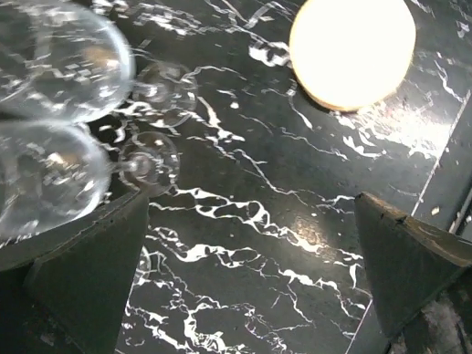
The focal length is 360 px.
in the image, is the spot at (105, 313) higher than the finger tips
No.
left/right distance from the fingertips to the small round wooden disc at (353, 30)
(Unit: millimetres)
Roughly 82 millimetres to the right for the small round wooden disc at (353, 30).
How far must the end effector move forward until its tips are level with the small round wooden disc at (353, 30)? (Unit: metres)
Roughly 0.185 metres.
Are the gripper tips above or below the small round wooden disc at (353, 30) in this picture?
The gripper tips appear below the small round wooden disc at (353, 30) in the picture.
